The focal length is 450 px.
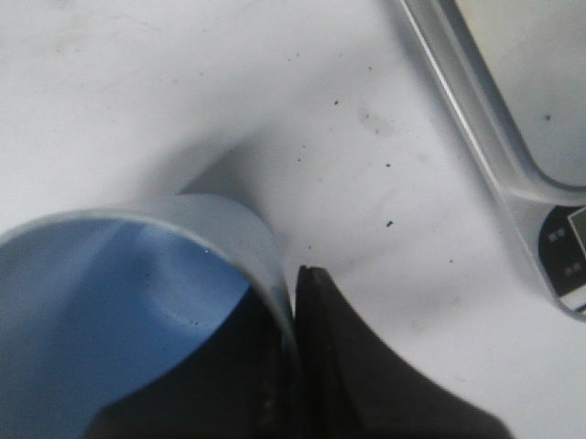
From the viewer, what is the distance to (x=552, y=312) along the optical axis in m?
0.178

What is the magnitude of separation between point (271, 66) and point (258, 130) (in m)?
0.023

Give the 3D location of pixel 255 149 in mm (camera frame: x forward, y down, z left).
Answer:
(165, -18, 14)

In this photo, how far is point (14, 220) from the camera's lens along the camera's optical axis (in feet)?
0.541

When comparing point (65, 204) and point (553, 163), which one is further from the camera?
point (65, 204)

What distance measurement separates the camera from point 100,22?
0.511 feet

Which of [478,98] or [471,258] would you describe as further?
[471,258]

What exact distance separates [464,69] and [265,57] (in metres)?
0.068

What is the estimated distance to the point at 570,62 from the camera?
130 mm

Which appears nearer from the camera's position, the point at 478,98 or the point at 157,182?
the point at 478,98

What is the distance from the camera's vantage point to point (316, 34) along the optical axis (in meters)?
0.160

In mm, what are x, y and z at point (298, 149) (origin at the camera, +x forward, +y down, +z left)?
(166, -18, -2)

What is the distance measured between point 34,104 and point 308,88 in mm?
97

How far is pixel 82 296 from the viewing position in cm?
14.3

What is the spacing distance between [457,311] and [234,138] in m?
0.110

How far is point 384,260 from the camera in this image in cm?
17.4

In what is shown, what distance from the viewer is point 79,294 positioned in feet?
0.464

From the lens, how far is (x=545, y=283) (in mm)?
160

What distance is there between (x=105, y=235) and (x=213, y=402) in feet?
0.349

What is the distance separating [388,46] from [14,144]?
0.137 meters

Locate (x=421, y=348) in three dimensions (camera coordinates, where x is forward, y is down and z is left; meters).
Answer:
(0.180, 0.060, -0.051)
